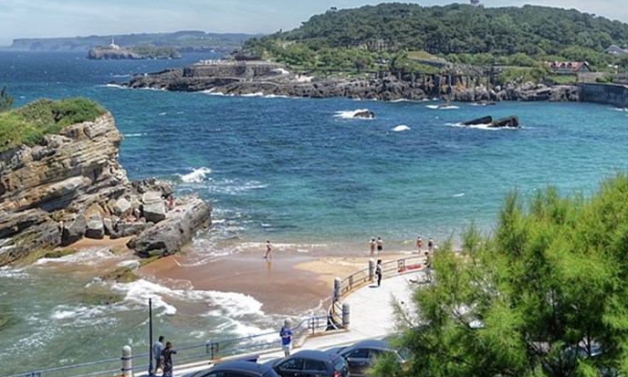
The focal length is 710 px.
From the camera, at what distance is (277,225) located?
4758 cm

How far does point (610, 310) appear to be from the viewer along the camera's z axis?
472 inches

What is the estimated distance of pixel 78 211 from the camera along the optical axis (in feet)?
143

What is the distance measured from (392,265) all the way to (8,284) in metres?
19.1

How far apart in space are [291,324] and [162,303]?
21.7 ft

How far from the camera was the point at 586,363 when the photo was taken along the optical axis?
11900 millimetres

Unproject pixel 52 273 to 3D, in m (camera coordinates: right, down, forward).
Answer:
(-13.54, 4.39, 37.16)

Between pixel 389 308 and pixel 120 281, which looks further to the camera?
pixel 120 281

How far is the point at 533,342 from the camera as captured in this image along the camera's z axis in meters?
12.7

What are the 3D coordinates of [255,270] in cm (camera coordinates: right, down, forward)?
(-311, 433, 3785)

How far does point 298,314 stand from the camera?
31.5 m

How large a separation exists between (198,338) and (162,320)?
2.67m

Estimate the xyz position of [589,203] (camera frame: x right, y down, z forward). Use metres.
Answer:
(5.76, 0.30, 14.93)

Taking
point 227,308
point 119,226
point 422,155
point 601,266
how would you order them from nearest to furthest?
1. point 601,266
2. point 227,308
3. point 119,226
4. point 422,155

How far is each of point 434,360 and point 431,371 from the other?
24 centimetres

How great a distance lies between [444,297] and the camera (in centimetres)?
1308

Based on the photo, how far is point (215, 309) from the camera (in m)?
32.0

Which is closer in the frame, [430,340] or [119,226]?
[430,340]

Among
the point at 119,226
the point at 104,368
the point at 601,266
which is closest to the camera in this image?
the point at 601,266

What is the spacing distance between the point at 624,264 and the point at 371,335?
45.5 feet

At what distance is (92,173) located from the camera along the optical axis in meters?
45.2

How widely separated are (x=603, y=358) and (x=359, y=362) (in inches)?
401
